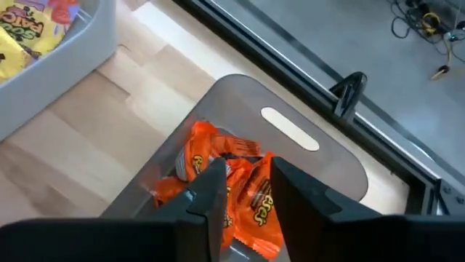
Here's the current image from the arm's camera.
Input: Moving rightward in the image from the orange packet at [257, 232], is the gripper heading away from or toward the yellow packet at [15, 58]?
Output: Away from
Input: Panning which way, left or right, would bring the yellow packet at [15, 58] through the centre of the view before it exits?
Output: Left
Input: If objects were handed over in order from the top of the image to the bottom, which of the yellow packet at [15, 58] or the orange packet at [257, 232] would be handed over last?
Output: The orange packet
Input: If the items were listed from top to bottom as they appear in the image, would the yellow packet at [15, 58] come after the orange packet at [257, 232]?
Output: No
